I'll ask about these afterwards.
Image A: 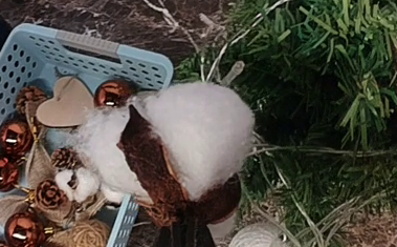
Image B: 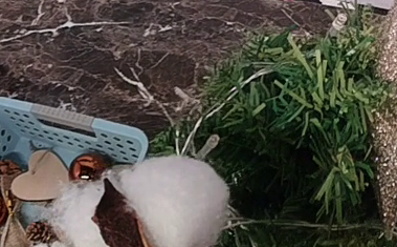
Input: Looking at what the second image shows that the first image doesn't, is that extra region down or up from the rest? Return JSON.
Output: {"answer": "up"}
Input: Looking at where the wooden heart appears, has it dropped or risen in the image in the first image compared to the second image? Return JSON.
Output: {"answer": "risen"}
